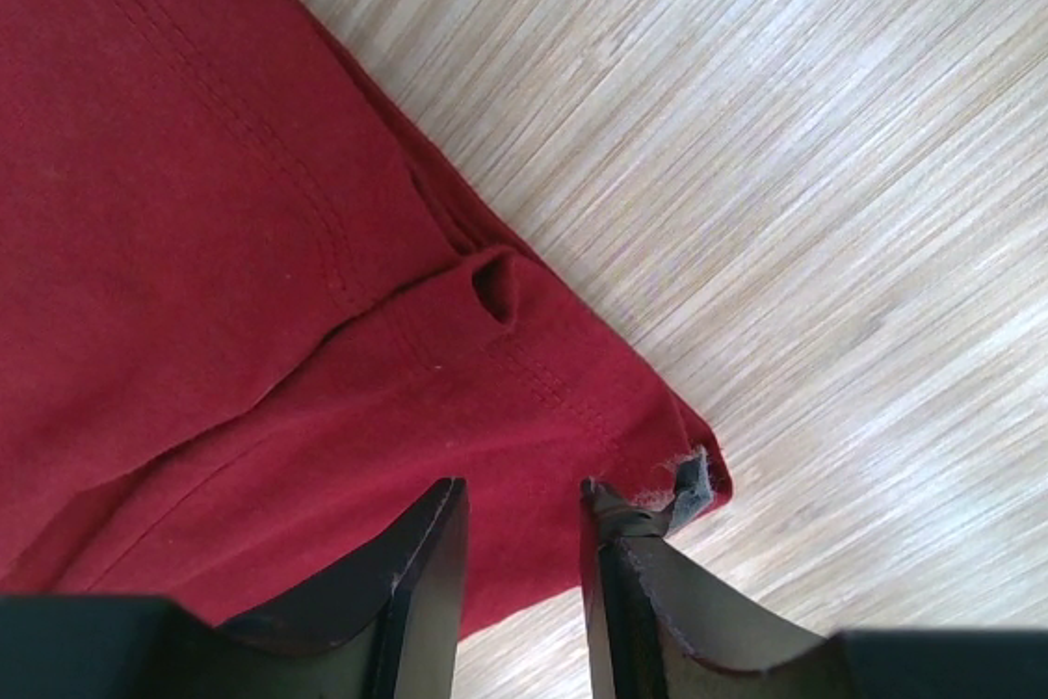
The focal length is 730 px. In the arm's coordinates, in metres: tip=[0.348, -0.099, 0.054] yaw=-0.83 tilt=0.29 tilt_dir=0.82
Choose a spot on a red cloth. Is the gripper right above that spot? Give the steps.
Red cloth: at (236, 316)
Where the gripper would land: (526, 409)
Gap right in the image ~ -0.063 m
Gap up in the image ~ 0.026 m
Image right, in the arm's axes = (cos(yaw), sin(yaw)) = (cos(-0.83), sin(-0.83)) = (0.675, -0.738)
Image up, in the arm's axes = (-sin(yaw), cos(yaw)) = (0.738, 0.675)
Move = gap right * image right + gap up * image up = -0.063 * (0.675, -0.738) + 0.026 * (0.738, 0.675) = (-0.023, 0.064) m
Goal = tip + move = (0.348, -0.099) + (-0.023, 0.064) = (0.325, -0.035) m
Distance to move = sqrt((-0.023)**2 + 0.064**2) = 0.068 m
Lined up (within 0.02 m)? 0.068 >= 0.02, so no
